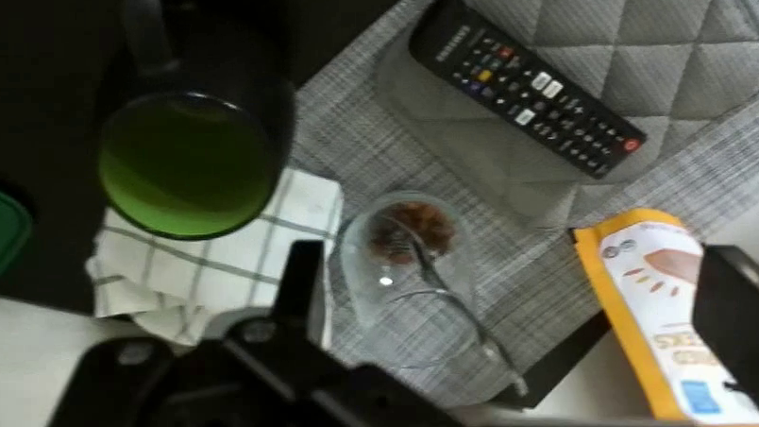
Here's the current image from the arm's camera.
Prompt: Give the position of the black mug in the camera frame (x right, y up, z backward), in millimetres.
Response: (-79, 41, -306)

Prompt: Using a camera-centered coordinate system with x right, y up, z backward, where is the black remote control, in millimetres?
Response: (49, 81, -393)

